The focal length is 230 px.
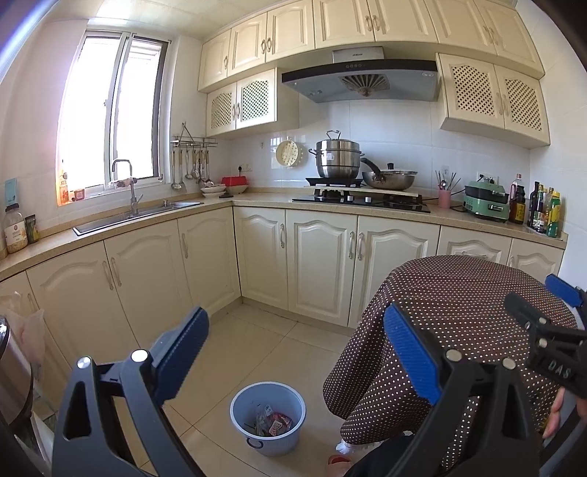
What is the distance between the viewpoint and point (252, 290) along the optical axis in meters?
1.577

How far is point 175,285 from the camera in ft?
3.684

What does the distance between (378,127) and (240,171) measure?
1.323 meters

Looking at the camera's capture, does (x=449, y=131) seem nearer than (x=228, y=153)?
Yes

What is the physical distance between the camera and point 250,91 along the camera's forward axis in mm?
1421

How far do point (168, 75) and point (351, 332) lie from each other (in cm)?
244.3

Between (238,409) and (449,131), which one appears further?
(449,131)

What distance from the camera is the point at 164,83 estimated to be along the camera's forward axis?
129.9cm

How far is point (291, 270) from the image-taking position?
1351 millimetres

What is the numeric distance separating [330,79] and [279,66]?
0.479 meters

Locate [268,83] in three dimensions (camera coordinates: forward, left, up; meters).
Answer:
(1.327, 0.191, 1.167)

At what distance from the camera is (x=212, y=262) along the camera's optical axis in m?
1.350

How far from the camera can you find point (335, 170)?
127.9 cm

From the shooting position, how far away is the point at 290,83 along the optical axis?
3.670ft

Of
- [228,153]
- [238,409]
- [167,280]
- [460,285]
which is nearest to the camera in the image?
[460,285]

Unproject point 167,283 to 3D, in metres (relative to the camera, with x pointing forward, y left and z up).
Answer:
(1.073, 0.688, -0.211)

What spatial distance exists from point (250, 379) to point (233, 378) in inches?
3.33

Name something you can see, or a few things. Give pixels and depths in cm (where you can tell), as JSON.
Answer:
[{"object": "sink", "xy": [136, 213]}, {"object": "round table", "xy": [451, 294], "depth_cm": 41.1}, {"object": "steel pot", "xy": [11, 378]}, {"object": "light blue bin", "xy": [268, 418], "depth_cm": 67.0}]
